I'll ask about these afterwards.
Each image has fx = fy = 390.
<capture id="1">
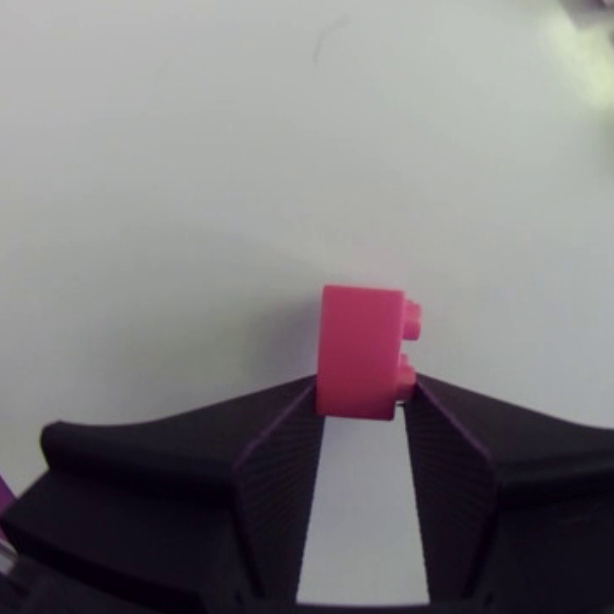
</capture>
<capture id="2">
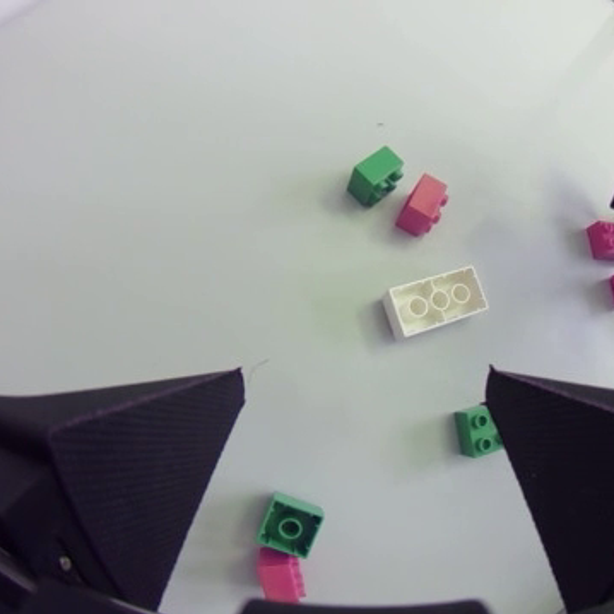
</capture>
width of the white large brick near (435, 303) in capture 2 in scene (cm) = 3.3
